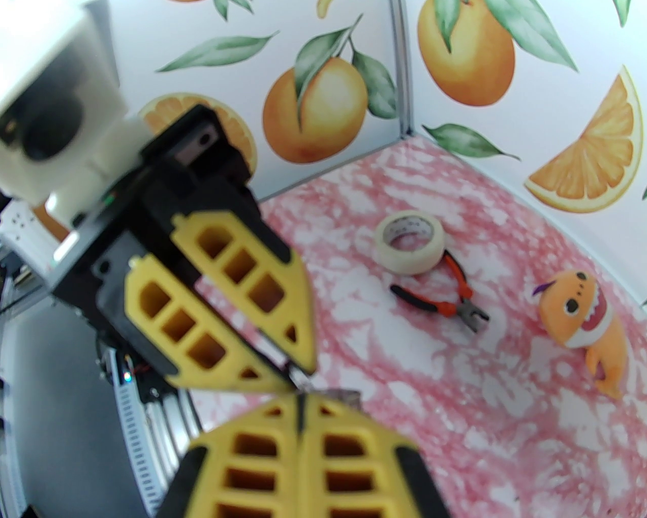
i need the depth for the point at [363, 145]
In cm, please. approx. 86.0 cm
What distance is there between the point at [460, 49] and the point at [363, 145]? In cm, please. approx. 37.9 cm
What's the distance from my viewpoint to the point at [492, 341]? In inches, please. approx. 16.9 in
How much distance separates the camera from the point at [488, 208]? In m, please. approx. 0.605 m
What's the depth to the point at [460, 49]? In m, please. approx. 0.564 m
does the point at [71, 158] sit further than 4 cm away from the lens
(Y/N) Y
